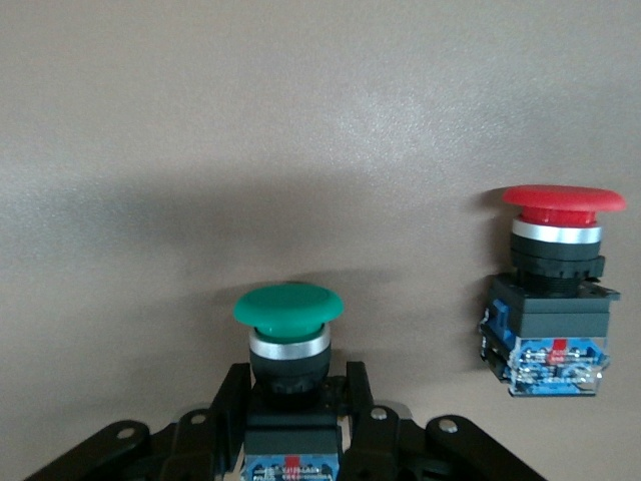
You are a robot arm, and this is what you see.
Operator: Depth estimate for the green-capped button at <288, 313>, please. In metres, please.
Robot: approximately 0.128 metres
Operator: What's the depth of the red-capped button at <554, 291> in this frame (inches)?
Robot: approximately 5.4 inches
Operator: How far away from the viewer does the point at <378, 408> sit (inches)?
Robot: approximately 4.6 inches
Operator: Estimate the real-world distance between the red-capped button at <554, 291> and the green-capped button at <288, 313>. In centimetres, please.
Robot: approximately 9.5 centimetres
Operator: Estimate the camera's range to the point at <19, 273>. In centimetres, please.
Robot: approximately 15.6 centimetres
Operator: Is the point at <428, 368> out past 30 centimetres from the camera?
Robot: no
